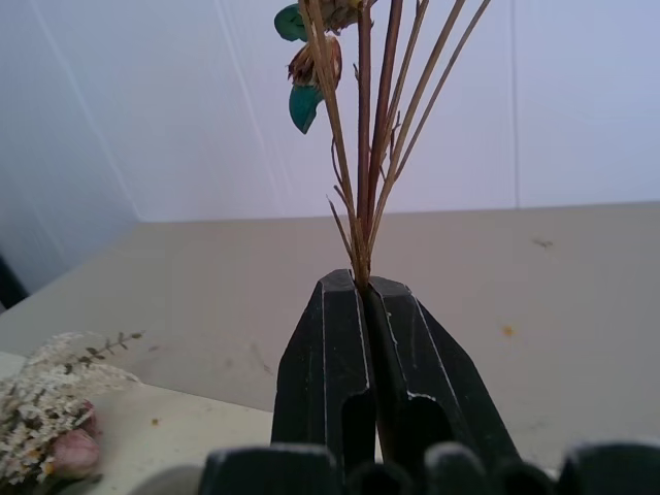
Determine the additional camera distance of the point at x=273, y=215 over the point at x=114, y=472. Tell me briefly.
The gap is 16.4 inches.
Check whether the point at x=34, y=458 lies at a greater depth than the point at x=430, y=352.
yes
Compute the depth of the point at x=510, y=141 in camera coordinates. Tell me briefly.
About 21.4 inches from the camera.
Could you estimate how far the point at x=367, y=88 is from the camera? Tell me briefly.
Its depth is about 3.7 inches.
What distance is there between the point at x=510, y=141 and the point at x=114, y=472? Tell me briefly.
I get 23.0 inches.
